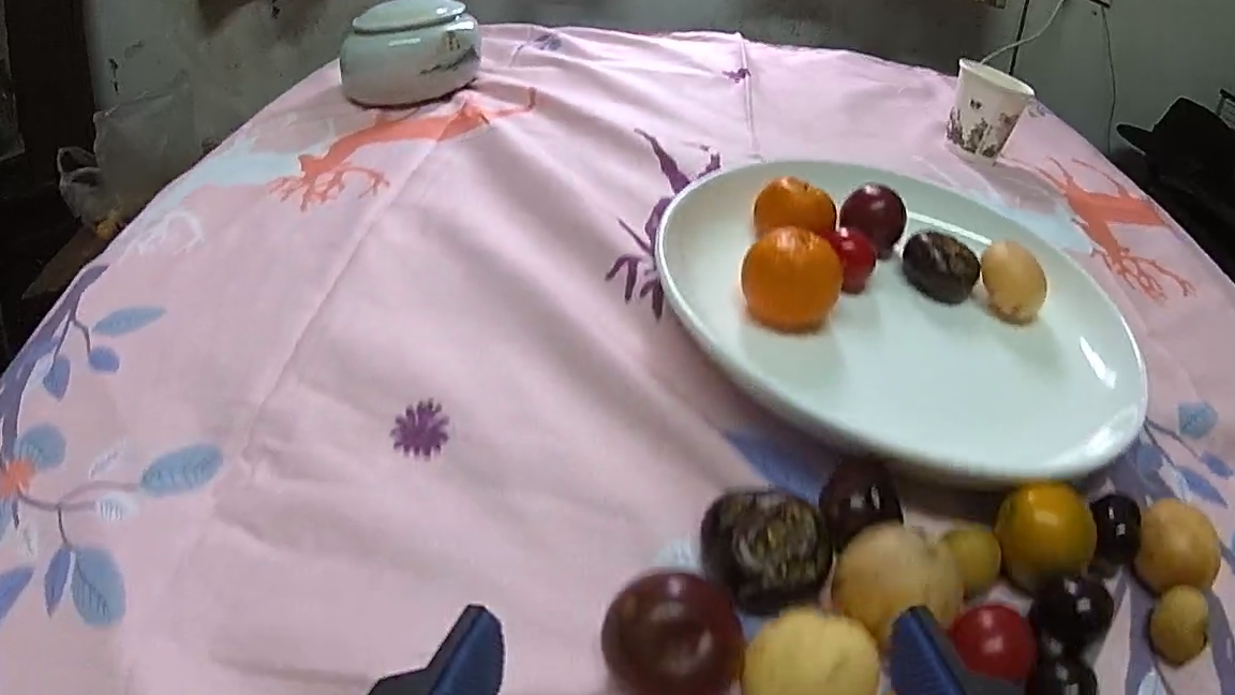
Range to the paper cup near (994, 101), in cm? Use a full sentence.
The estimated depth of the paper cup near (994, 101) from the camera is 46.4 cm.
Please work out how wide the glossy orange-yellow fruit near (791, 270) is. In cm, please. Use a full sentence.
The true width of the glossy orange-yellow fruit near (791, 270) is 4.5 cm.
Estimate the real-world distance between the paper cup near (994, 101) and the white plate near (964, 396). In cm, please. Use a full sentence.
The paper cup near (994, 101) and the white plate near (964, 396) sit about 34.8 cm from each other.
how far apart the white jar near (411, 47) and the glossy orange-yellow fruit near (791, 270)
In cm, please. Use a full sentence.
From the white jar near (411, 47) to the glossy orange-yellow fruit near (791, 270) it is 42.7 cm.
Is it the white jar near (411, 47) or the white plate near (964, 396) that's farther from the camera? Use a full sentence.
Comparing how far the white jar near (411, 47) and the white plate near (964, 396) are from the camera, the farther is the white jar.
